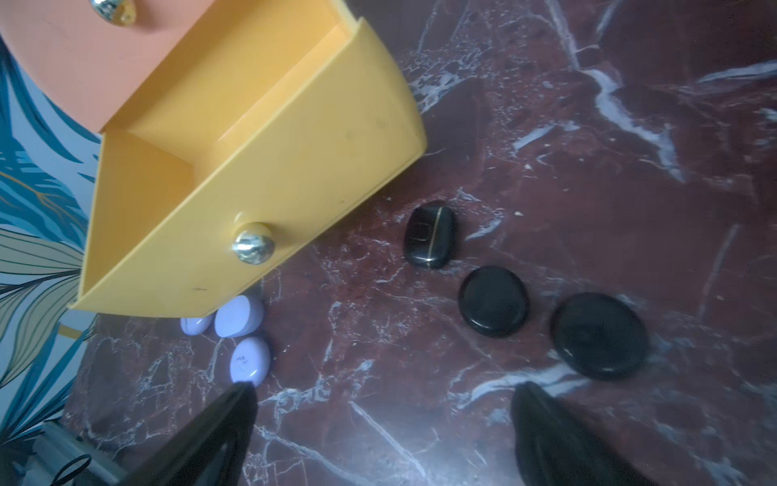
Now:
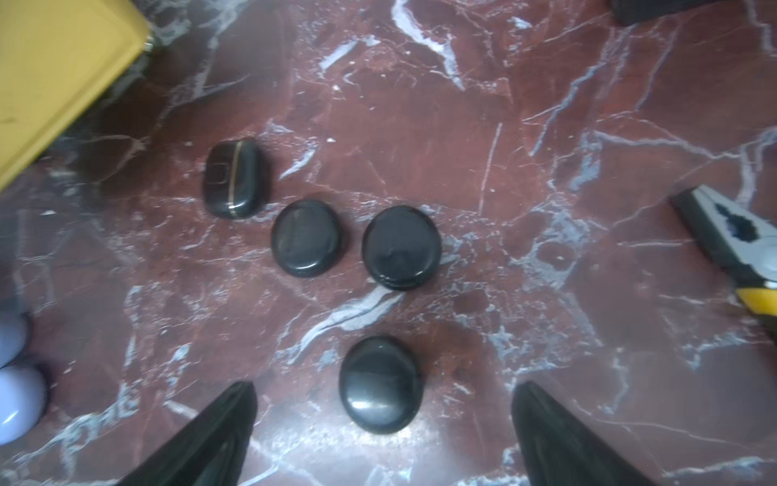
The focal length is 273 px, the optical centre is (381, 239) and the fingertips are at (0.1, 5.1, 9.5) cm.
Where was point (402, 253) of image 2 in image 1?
[604, 344]
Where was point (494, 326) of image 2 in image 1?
[713, 453]
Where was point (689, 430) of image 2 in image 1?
out of view
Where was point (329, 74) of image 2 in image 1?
[521, 154]
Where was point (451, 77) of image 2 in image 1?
[666, 168]
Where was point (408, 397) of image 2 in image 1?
out of view
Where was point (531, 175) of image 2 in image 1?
out of view
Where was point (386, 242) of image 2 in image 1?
[582, 327]
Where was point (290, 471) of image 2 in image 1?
out of view
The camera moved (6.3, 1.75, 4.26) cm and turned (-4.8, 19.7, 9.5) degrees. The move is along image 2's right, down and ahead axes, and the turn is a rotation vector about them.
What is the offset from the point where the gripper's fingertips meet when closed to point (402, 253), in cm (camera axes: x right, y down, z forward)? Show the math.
In image 1: (604, 344)
Lens distortion: small
Corrected for the turn = (604, 344) rotated by (4.8, -19.7, -9.5) degrees = (484, 279)
Parallax in x = 484 - 402 = 82 px
Pixels from centre = 484 - 381 = 103 px
Depth = (focal length * move right - pixels from centre * move ahead) / parallax = (273 * 6.3 - 103 * 4.26) / 82 = (1719.9 - 438.78) / 82 = 1281.12 / 82 = 15.6 cm
Right of the camera = (x - centre x) * depth / focal length = (402 - 381) * 15.6 / 273 = 1.2 cm
Down from the camera = (y - centre y) * depth / focal length = (253 - 239) * 15.6 / 273 = 0.8 cm
From the fingertips = (right, down, depth) - fingertips = (1.2, 0.8, 15.6) - (0.1, 5.1, 9.5) = (1.1, -4.3, 6.1) cm
Between the fingers? no
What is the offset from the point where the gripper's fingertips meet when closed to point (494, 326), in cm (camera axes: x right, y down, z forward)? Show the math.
In image 1: (713, 453)
Lens distortion: small
Corrected for the turn = (713, 453) rotated by (4.8, -19.7, -9.5) degrees = (554, 336)
Parallax in x = 554 - 494 = 60 px
Pixels from centre = 554 - 381 = 173 px
Depth = (focal length * move right - pixels from centre * move ahead) / parallax = (273 * 6.3 - 173 * 4.26) / 60 = (1719.9 - 736.98) / 60 = 982.92 / 60 = 16.4 cm
Right of the camera ≈ 6.8 cm
Down from the camera ≈ 4.9 cm
From the fingertips = (right, down, depth) - fingertips = (6.8, 4.9, 16.4) - (0.1, 5.1, 9.5) = (6.7, -0.2, 6.9) cm
Between the fingers? no
